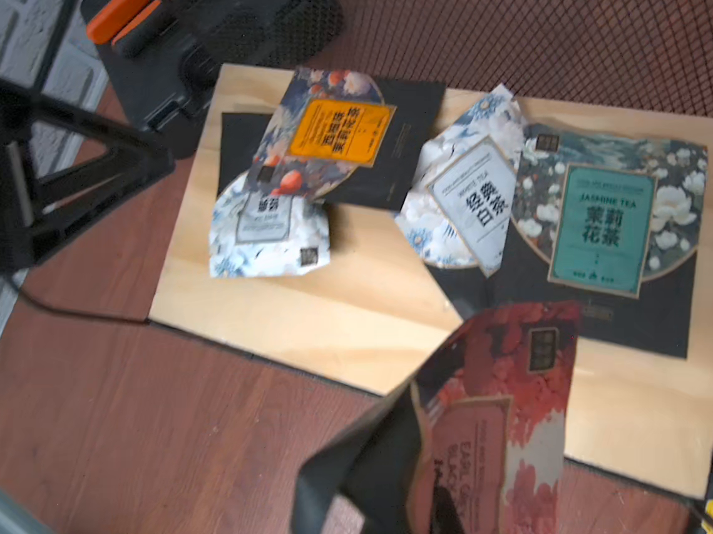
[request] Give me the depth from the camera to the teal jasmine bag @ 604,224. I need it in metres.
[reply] 0.170 m.
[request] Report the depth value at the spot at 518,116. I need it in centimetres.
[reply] 19.6 cm or so.
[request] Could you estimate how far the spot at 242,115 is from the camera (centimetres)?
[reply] Roughly 26.1 cm from the viewpoint.
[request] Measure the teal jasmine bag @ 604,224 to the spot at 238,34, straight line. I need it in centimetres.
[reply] Estimated: 37.9 cm.
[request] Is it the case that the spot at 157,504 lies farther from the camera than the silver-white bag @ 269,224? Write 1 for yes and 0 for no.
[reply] 1
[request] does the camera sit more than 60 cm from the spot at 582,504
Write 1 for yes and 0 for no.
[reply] 0
